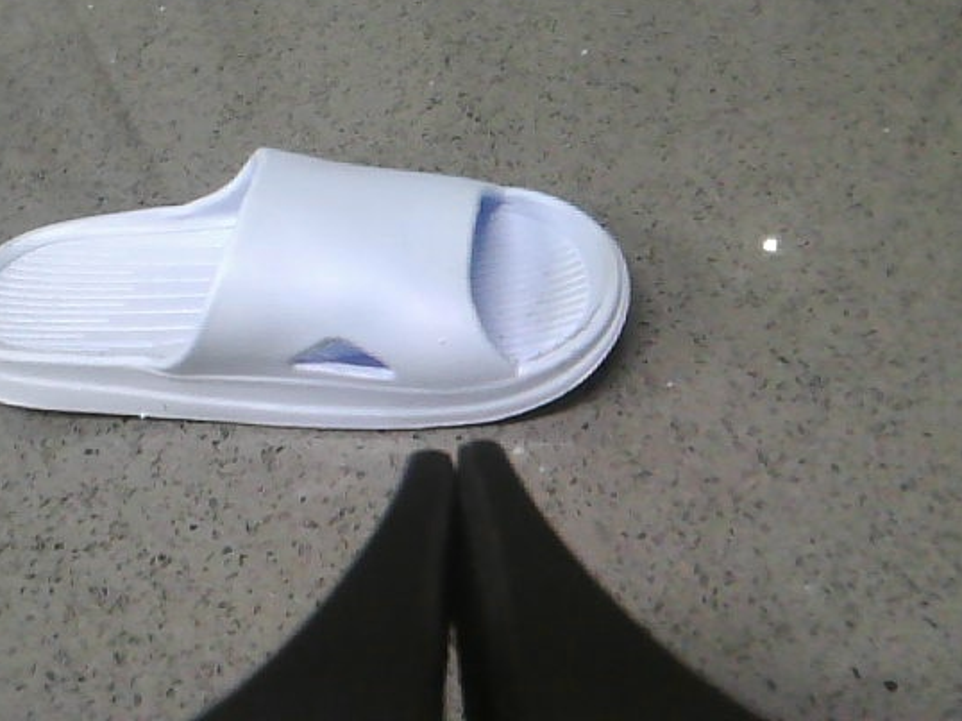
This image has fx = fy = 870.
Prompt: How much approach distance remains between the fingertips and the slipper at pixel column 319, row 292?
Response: 14.6 cm

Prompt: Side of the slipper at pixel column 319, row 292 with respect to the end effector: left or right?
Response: Left

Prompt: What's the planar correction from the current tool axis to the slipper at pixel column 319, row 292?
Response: Left by 4.1 cm, down by 2.7 cm

